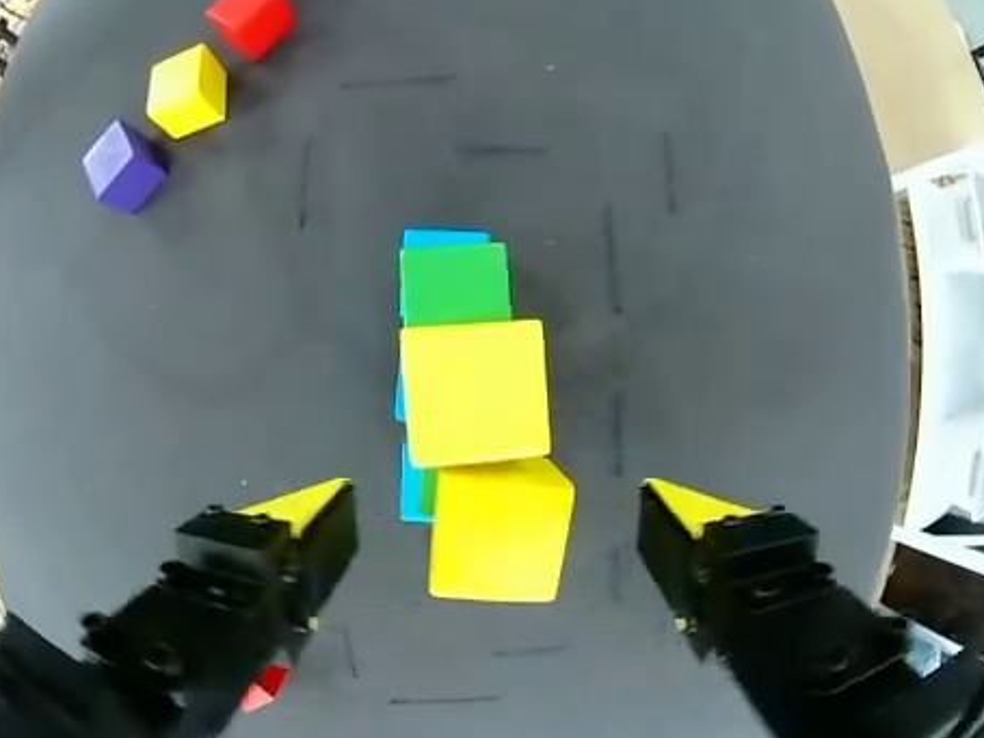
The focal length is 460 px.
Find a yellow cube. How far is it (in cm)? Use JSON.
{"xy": [502, 524], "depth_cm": 9.2}
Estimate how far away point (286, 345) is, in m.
0.172
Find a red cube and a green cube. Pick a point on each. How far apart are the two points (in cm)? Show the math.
Red cube: pixel (251, 16), depth ≈ 14.7 cm
Green cube: pixel (453, 284), depth ≈ 12.4 cm
Difference across the image ≈ 16.5 cm
Depth difference = 14.7 − 12.4 = 2.3 cm
Straight-line distance = √(difference across the image² + depth difference²) = √(16.5² + 2.3²) = 16.7 cm
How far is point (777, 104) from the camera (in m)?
0.204
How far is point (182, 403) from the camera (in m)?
0.165
